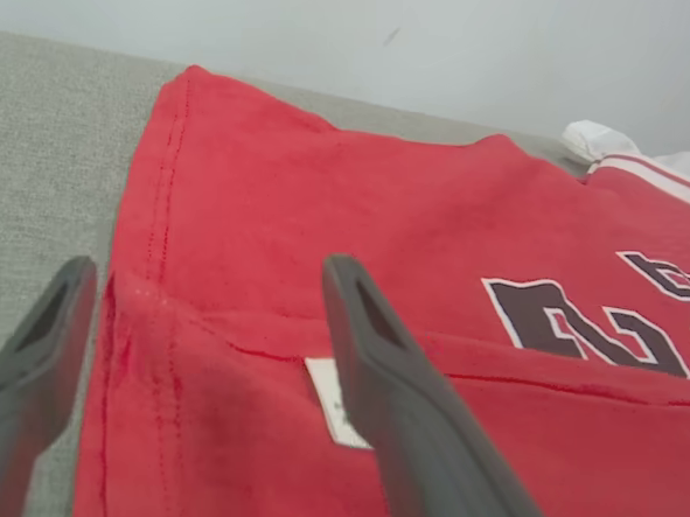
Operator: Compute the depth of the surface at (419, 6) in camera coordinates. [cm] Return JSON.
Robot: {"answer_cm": 52.3}
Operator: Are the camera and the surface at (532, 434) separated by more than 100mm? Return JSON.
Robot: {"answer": true}
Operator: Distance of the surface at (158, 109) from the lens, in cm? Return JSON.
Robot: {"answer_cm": 25.4}
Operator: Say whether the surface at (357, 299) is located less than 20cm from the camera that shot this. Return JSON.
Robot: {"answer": true}
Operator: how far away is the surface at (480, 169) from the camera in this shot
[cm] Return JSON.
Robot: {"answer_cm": 31.7}
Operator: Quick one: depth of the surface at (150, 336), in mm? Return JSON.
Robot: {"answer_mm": 155}
